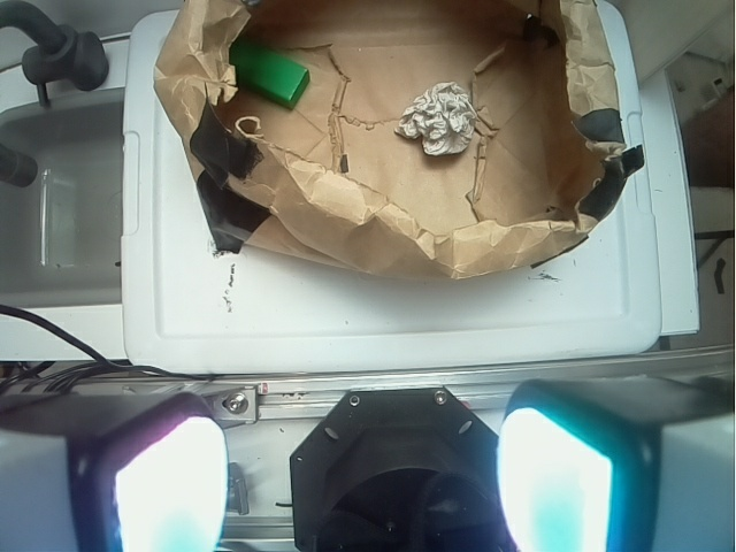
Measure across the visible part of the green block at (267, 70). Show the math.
True size ≈ 3.4 cm
Opposite edges: (257, 94), (276, 50)
Apparent size = √((276 − 257)² + (94 − 50)²) = 48 px
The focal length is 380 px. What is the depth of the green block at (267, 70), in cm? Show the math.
Distance from the camera = focal length × true size / apparent size = 380 × 3.4 / 48 = 26.9 cm
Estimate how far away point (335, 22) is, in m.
0.26
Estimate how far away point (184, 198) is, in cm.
27.1
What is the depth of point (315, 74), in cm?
27.2
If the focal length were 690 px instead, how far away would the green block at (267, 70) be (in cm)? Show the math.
Distance from the camera = focal length × true size / apparent size = 690 × 3.4 / 48 = 48.9 cm
